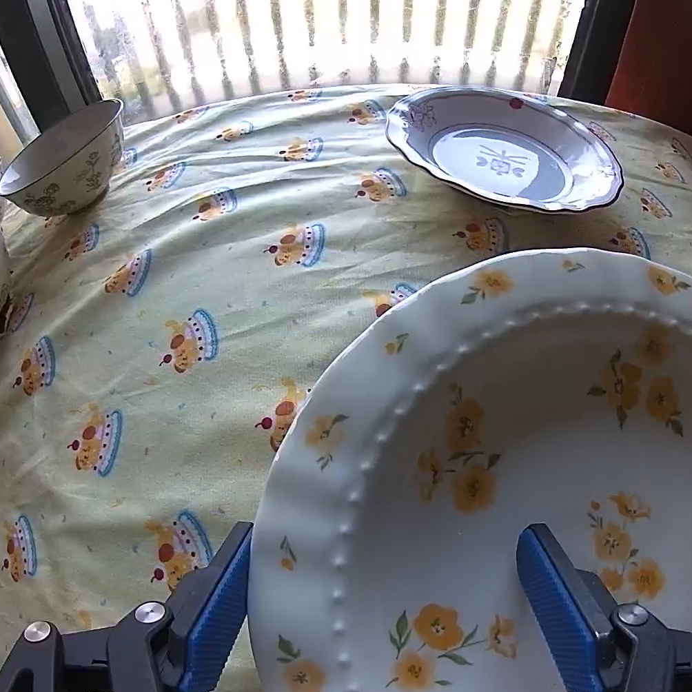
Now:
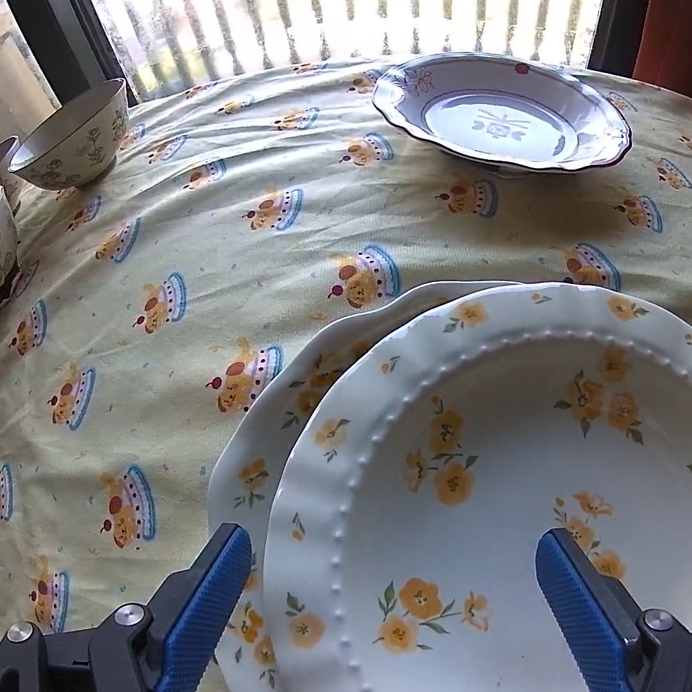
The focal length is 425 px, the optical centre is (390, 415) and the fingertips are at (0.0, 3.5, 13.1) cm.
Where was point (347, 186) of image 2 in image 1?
[368, 223]
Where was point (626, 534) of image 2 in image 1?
[665, 540]
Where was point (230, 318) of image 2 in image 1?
[270, 357]
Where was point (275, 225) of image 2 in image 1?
[300, 261]
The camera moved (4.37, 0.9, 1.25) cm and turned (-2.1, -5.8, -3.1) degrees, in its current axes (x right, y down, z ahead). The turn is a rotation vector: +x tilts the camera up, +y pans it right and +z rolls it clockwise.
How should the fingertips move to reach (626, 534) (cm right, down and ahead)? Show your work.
Same point in image 1: (665, 540)
Lens distortion: too large to triangulate
Estimated depth ≈ 12.2 cm
Right of the camera ≈ 7.9 cm
Down from the camera ≈ 4.0 cm
Offset = (right, down, depth) - fingertips = (7.9, 4.0, 12.2) - (0.0, 3.5, 13.1) = (7.9, 0.5, -0.9) cm
If I closed now, would that point be between the fingertips? no
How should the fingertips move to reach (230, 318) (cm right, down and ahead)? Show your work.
Same point in image 1: (270, 357)
Lens distortion: too large to triangulate
Estimated depth ≈ 20.3 cm
Right of the camera ≈ -8.2 cm
Down from the camera ≈ -4.9 cm
Offset = (right, down, depth) - fingertips = (-8.2, -4.9, 20.3) - (0.0, 3.5, 13.1) = (-8.2, -8.4, 7.2) cm
If I closed now, would that point be between the fingertips? no
